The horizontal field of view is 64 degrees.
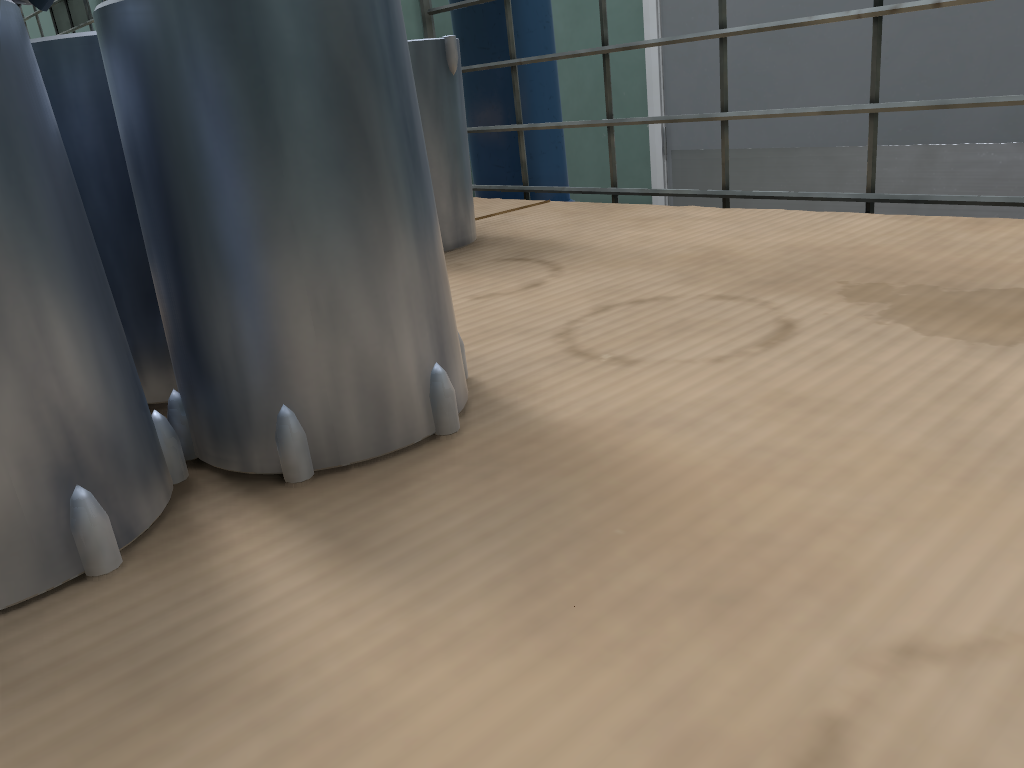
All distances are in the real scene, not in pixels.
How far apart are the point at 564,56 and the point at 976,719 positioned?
57.8 centimetres

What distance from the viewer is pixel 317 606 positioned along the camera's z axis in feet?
0.528

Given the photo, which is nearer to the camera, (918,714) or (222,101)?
(918,714)

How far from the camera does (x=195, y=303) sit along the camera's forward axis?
0.209 m

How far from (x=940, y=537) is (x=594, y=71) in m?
3.099

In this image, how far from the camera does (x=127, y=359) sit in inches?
7.88

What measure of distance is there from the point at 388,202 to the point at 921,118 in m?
2.317

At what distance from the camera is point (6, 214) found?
163mm

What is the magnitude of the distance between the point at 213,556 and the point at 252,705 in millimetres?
55

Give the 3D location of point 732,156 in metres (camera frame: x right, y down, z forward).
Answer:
(0.696, -0.718, 2.588)

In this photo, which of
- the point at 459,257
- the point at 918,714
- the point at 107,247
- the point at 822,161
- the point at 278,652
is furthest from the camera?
the point at 822,161

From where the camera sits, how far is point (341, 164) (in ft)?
0.657

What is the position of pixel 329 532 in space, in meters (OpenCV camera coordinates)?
(-0.042, 0.034, 0.188)

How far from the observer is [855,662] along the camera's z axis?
13.0 centimetres

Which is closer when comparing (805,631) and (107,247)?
(805,631)

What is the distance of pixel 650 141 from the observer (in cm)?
278.5

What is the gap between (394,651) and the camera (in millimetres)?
145

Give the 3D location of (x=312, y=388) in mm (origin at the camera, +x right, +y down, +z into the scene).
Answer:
(-51, 1, 211)

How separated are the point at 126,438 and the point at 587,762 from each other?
0.133 metres

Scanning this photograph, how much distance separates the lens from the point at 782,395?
23.4 cm

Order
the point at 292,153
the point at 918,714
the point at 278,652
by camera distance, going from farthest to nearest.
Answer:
the point at 292,153 → the point at 278,652 → the point at 918,714

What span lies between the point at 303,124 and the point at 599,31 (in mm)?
3026

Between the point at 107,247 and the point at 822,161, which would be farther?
the point at 822,161
